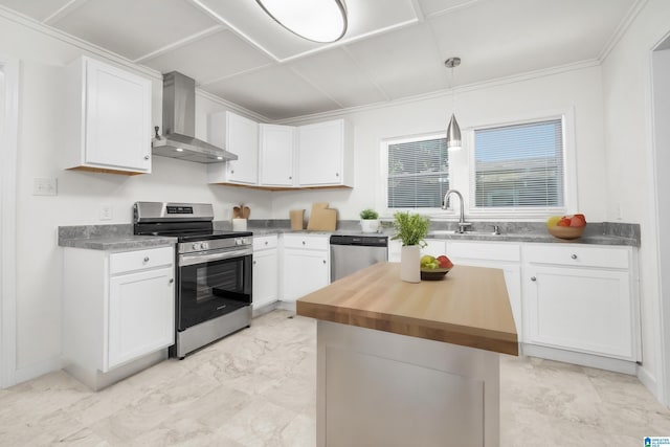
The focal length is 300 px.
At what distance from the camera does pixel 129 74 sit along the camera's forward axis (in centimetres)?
240

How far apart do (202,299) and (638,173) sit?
3.53 m

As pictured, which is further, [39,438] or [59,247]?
[59,247]

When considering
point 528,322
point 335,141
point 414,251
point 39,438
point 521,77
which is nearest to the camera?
point 414,251

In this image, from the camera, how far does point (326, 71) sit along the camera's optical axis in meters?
2.98

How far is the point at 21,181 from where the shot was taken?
6.98 feet

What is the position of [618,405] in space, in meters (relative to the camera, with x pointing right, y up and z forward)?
(1.76, -1.13, 1.85)

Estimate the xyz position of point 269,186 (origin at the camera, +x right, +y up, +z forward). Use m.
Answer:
(-0.86, 0.48, 3.91)

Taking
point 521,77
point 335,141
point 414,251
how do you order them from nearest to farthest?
point 414,251, point 521,77, point 335,141

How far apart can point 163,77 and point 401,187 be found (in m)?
2.85

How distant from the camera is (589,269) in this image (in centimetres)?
231

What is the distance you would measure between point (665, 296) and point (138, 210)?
4000 millimetres

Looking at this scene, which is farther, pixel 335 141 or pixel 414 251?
pixel 335 141

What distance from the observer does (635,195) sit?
217 centimetres

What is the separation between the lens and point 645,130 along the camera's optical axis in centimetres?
200

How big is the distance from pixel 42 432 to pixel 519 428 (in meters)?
2.62

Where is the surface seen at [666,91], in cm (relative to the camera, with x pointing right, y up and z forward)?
(210, 84, 189)

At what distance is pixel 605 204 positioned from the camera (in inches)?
108

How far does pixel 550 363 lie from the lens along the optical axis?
2.41 meters

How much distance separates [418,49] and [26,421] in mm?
3716

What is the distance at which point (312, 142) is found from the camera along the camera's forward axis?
390 cm

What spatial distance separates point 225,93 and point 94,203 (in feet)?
5.98

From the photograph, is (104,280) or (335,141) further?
(335,141)
